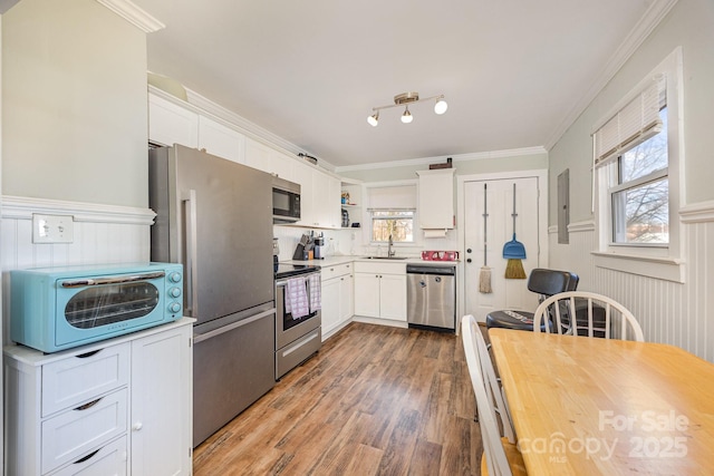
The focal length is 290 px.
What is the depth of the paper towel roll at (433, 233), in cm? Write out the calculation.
Edges: (423, 233), (446, 232)
Actual size ≈ 34.4 cm
Apparent size = √((446 − 423)² + (233 − 232)²) = 23 px
Depth = focal length × actual size / apparent size = 290 × 34.4 / 23 = 433.7 cm
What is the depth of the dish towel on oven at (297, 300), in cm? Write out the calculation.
Edges: (294, 277), (298, 318)
Actual size ≈ 36.4 cm
Apparent size = √((298 − 294)² + (318 − 277)²) = 41 px
Depth = focal length × actual size / apparent size = 290 × 36.4 / 41 = 257.5 cm
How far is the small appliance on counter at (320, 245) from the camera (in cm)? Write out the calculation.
Edges: (321, 232), (321, 259)
Actual size ≈ 37.6 cm
Apparent size = 259 − 232 = 27 px
Depth = focal length × actual size / apparent size = 290 × 37.6 / 27 = 403.9 cm
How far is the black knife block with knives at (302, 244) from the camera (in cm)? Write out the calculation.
Edges: (303, 233), (303, 260)
Actual size ≈ 34.8 cm
Apparent size = 260 − 233 = 27 px
Depth = focal length × actual size / apparent size = 290 × 34.8 / 27 = 373.8 cm
